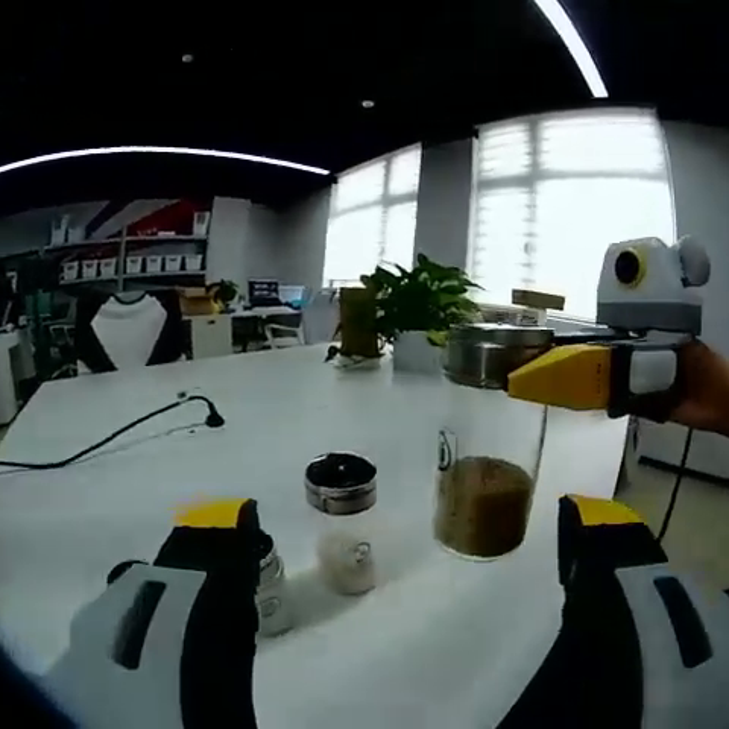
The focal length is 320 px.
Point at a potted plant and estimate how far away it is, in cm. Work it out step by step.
Pixel: (422, 302)
Edge pixels: (377, 327), (469, 299)
Size in pixels = √((469 − 377)² + (327 − 299)²) = 96 px
Physical size ≈ 30.3 cm
Depth = focal length × physical size / size in pixels = 320 × 30.3 / 96 = 101.0 cm
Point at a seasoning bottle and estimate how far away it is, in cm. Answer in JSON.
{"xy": [489, 439], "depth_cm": 13.1}
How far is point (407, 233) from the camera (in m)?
3.15
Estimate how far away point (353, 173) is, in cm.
367.9
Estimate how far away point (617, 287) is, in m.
0.18
